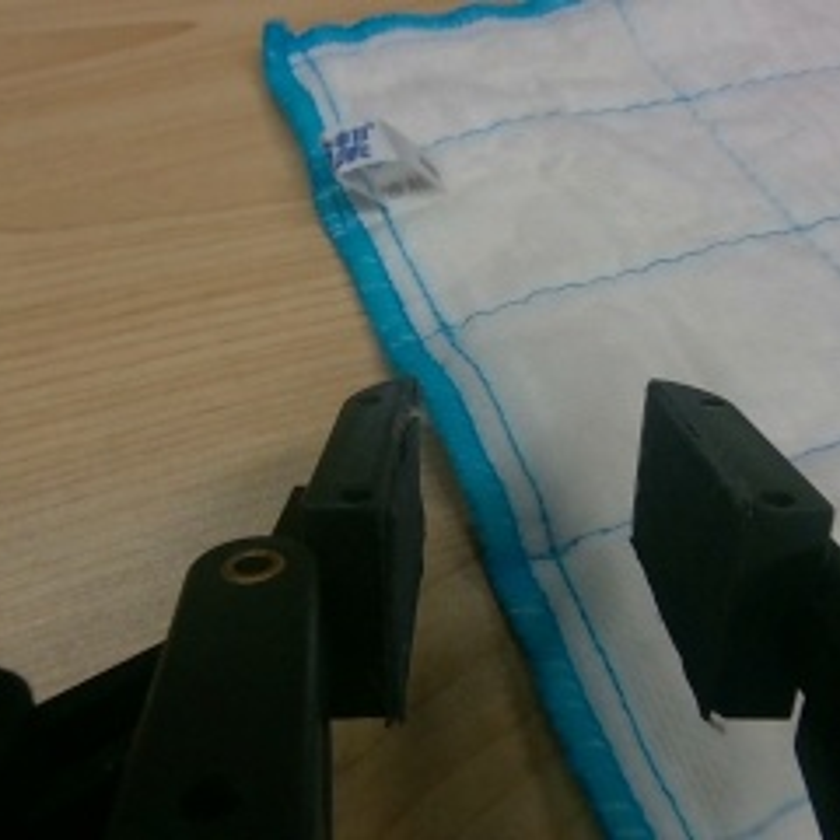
The small label near (383,166) is approximately 2.0 cm in width.
As far as I can tell, the cloth near (831,208) is 17.1 cm from the camera.
